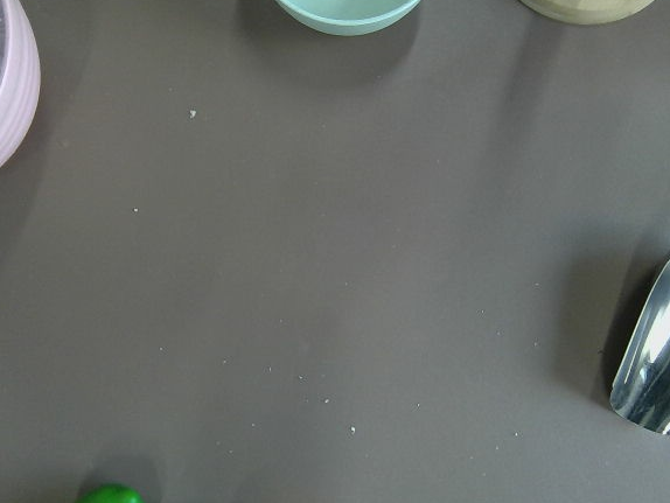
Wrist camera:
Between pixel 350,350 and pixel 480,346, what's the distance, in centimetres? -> 9.2
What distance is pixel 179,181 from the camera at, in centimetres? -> 39.6
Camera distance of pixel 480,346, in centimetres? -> 38.4
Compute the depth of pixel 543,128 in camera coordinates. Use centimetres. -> 39.5
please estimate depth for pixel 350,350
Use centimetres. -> 38.5
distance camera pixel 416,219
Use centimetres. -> 39.1
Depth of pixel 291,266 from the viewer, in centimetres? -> 39.0
